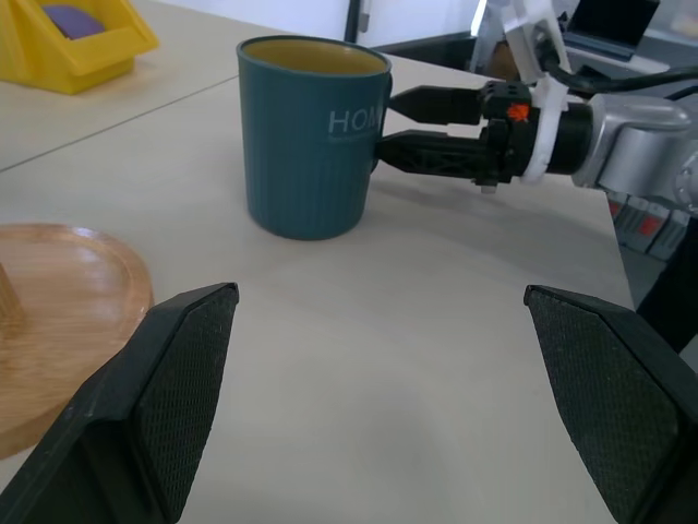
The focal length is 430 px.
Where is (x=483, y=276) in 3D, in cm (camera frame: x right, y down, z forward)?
(8.0, 0.8, 25.5)

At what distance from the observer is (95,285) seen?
0.657 feet

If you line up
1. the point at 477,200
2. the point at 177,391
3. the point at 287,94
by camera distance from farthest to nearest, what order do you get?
the point at 477,200 → the point at 287,94 → the point at 177,391

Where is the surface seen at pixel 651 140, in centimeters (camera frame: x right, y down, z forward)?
(17.1, -7.0, 24.0)

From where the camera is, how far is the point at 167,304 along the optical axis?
0.263ft

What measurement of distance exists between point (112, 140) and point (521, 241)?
0.313 metres

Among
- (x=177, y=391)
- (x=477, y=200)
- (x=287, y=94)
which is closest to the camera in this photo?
(x=177, y=391)

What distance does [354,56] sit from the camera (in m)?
0.247

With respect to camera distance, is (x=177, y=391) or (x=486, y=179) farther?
(x=486, y=179)

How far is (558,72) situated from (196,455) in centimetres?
26.4

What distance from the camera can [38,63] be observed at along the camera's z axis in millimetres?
367

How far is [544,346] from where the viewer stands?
0.094 m

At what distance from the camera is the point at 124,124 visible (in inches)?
13.98

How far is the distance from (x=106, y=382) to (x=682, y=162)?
30.0 cm

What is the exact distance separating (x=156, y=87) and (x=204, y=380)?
43.0 centimetres

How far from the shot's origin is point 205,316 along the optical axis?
0.272 feet

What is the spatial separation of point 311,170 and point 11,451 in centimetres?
17.0

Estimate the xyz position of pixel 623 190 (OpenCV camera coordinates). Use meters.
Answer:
(0.167, -0.045, 0.259)

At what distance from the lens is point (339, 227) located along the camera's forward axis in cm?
25.9

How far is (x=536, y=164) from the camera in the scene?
0.257 m

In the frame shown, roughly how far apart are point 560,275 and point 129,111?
0.370 m

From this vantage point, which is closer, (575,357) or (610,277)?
(575,357)

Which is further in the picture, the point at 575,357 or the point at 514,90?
the point at 514,90
